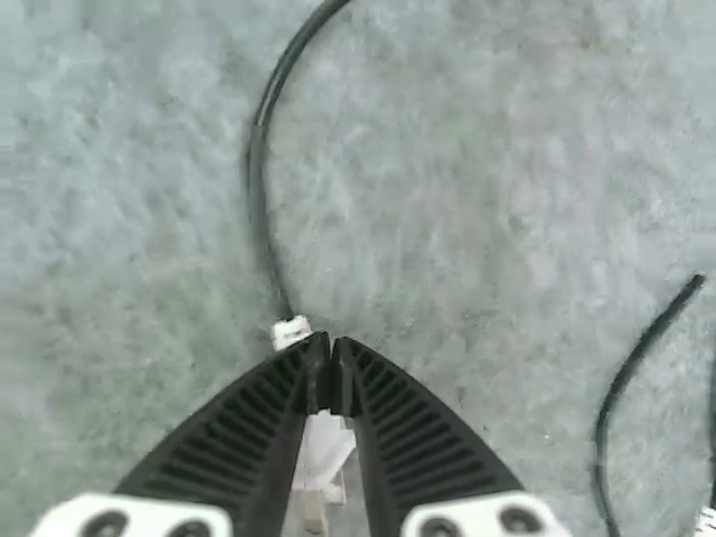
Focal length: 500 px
(1) Which is closer: the spot at pixel x=350, y=58, the spot at pixel x=533, y=195? Answer in a sentence.
Solution: Measured from the camera, the closer of the spot at pixel x=350, y=58 and the spot at pixel x=533, y=195 is the spot at pixel x=350, y=58.
(2) Is the separation between the spot at pixel x=28, y=355 and the camera under 6 centimetres? Write 1 for yes and 0 for no.
Solution: 0
(3) 30 centimetres — is the spot at pixel x=206, y=255 closer than that to the camera? Write 1 for yes and 0 for no.
Solution: 1
(4) Can you estimate how far the spot at pixel x=204, y=383 is from the spot at pixel x=350, y=58? Answer in a sentence.
Solution: The spot at pixel x=204, y=383 lies at a distance from the spot at pixel x=350, y=58 of about 8.8 centimetres.
(5) depth from camera for the spot at pixel x=204, y=383
Answer in a sentence.
Solution: The scene depth at the spot at pixel x=204, y=383 is 12.5 centimetres.
(6) camera to the spot at pixel x=592, y=407 distance pls
Answer in a sentence.
Solution: The camera sees the spot at pixel x=592, y=407 at a depth of 18.5 centimetres.
(7) Along the viewing direction, how far away is the spot at pixel x=449, y=337? Answer in a sentence.
Solution: Relative to the camera, the spot at pixel x=449, y=337 sits at a depth of 15.3 centimetres.
(8) The spot at pixel x=592, y=407 to the spot at pixel x=206, y=255, how far? Answer in a sentence.
Solution: Between the spot at pixel x=592, y=407 and the spot at pixel x=206, y=255, the distance is 14.7 centimetres.
